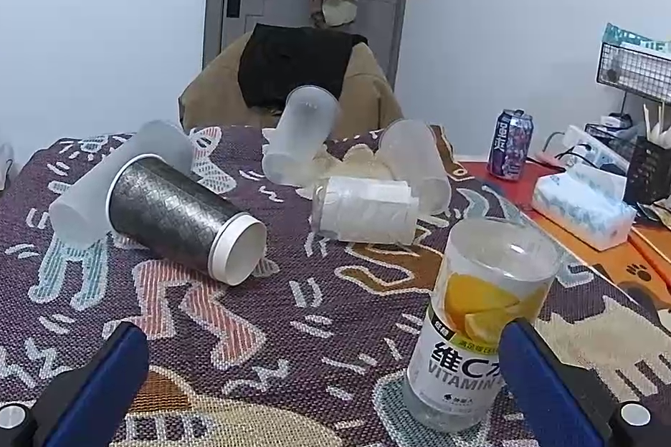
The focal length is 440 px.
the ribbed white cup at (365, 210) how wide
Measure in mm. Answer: 65
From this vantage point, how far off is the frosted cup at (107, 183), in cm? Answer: 39.7
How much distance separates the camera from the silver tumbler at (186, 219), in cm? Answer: 35.3
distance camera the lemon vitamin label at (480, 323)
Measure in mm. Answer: 206
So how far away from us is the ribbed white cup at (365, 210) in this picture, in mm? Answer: 431
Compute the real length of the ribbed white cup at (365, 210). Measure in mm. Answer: 105
